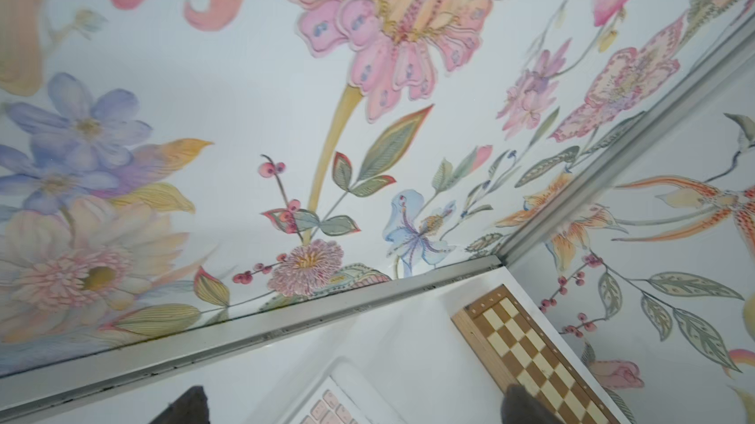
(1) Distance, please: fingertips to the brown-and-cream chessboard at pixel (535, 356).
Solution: 0.401 m.
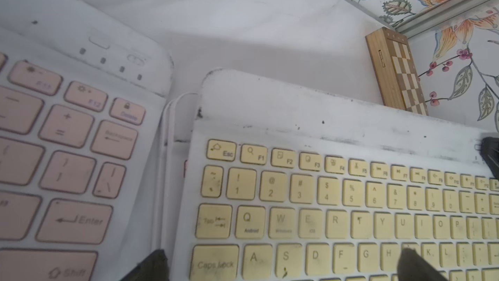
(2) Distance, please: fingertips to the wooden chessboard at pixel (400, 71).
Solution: 0.357 m.
